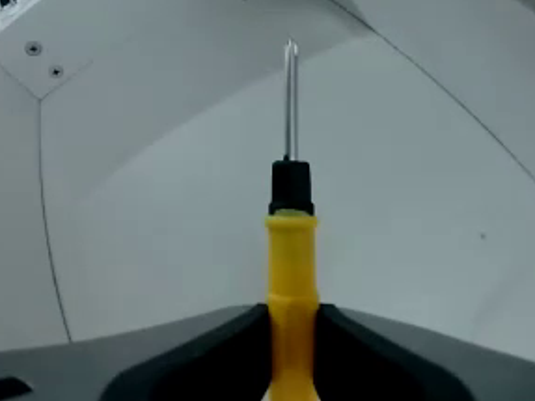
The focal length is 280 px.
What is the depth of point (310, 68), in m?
0.188
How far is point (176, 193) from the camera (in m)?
0.159
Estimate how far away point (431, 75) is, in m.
0.171
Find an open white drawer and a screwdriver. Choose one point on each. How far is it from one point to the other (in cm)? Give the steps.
Open white drawer: at (452, 241), depth ≈ 13.0 cm
Screwdriver: at (291, 256), depth ≈ 10.1 cm
Gap across the image ≈ 7.9 cm
Depth gap = 13.0 − 10.1 = 2.9 cm
Straight-line distance = √(gap across the image² + depth gap²) = √(7.9² + 2.9²) = 8.4 cm
